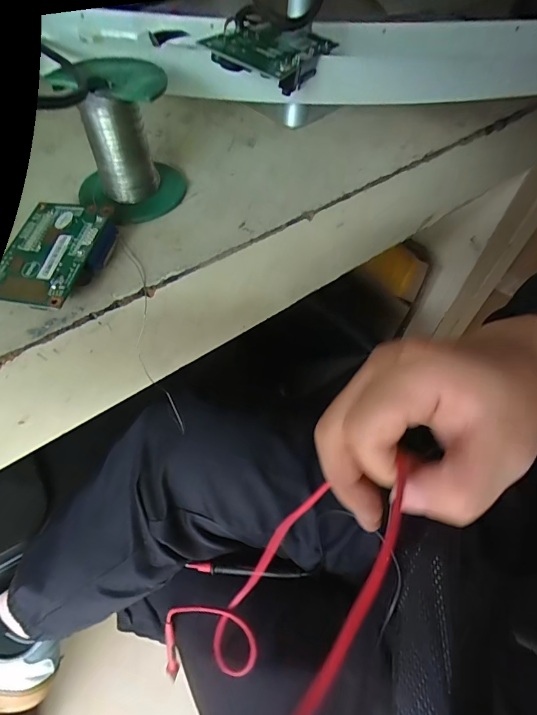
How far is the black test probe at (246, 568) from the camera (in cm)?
37.8
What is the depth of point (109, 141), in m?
0.21
